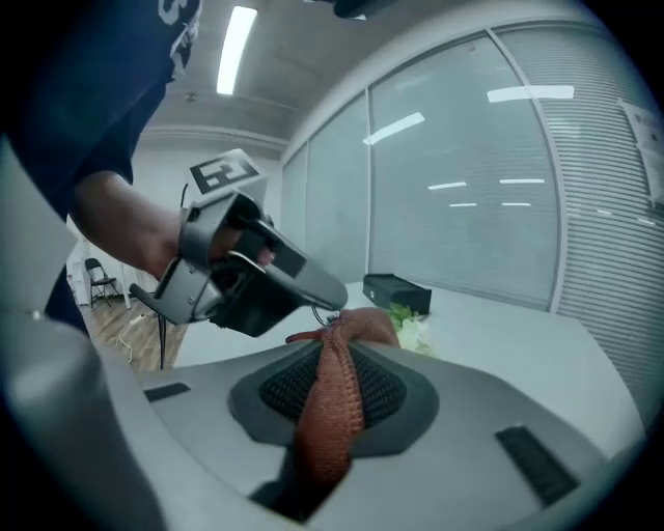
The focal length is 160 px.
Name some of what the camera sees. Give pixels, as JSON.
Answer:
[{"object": "rust-brown cloth", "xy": [335, 414]}]

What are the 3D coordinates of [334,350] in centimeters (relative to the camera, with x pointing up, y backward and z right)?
(-5.9, -10.1, -0.1)

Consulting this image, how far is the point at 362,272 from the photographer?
48.27 inches

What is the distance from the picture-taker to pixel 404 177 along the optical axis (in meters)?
0.875

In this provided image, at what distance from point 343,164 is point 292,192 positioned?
4.327ft

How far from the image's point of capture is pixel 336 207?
1451 mm

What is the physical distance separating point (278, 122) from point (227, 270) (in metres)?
3.517

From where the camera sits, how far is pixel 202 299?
9.7cm

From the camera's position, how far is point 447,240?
2.332 feet

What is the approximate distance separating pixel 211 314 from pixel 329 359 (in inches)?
4.10

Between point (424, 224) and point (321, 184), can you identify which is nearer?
point (424, 224)

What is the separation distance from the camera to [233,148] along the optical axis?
7.572 feet

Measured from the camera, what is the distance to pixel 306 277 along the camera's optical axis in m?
0.124

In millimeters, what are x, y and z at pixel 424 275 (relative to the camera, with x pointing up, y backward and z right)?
(-61, -825, 511)

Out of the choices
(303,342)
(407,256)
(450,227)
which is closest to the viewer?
(303,342)

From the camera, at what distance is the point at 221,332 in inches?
12.07

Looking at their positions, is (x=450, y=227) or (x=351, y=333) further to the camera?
(x=450, y=227)

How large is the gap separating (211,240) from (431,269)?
936 mm
